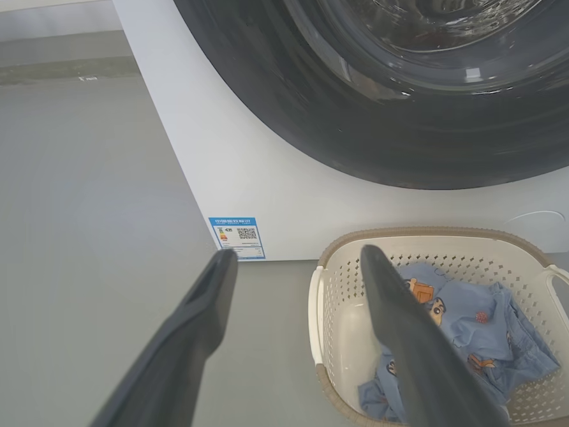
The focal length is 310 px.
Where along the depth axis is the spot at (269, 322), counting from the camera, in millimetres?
480 millimetres.
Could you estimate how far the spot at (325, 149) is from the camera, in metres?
0.304 metres.
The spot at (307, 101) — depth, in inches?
10.6 inches.
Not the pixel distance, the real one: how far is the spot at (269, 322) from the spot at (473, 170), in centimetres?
34.3 centimetres.
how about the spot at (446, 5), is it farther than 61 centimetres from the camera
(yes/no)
No.
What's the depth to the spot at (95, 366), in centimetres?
46.2 centimetres.
